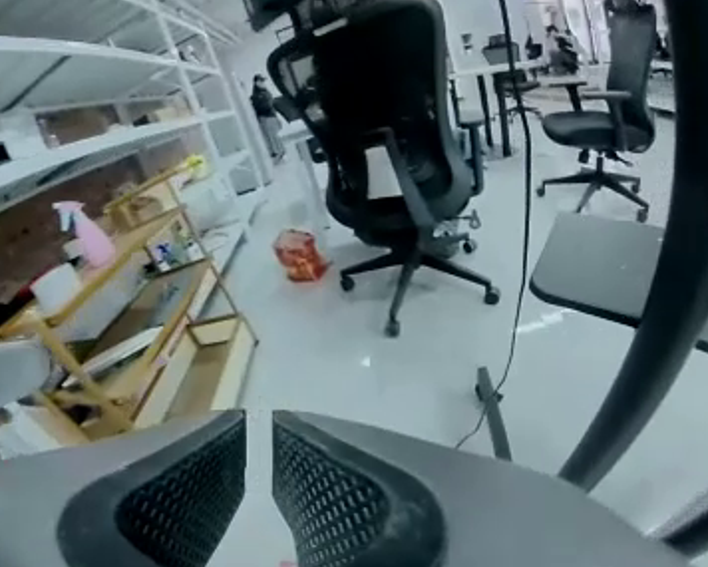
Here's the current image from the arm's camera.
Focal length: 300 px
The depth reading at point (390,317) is 112.5 centimeters.
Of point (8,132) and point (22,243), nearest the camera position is point (8,132).
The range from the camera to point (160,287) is 88.4 centimeters.
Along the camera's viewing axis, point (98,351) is 62.5 centimeters out.
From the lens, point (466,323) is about 111.2 centimeters away.
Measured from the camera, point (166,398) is 91.3 centimeters away.
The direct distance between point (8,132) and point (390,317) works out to 148.8 centimeters.
